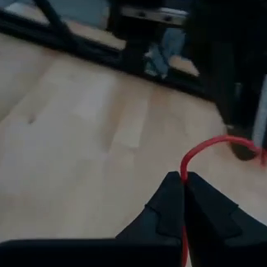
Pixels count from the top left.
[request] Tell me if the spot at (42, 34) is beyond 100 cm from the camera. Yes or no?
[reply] no
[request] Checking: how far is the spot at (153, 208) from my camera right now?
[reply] 7.0 cm
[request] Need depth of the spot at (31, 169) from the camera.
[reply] 37.7 cm
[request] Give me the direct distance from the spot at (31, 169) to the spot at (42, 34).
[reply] 36.5 cm
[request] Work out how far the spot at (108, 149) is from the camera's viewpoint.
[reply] 43.7 cm
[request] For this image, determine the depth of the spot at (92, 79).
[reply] 56.7 cm
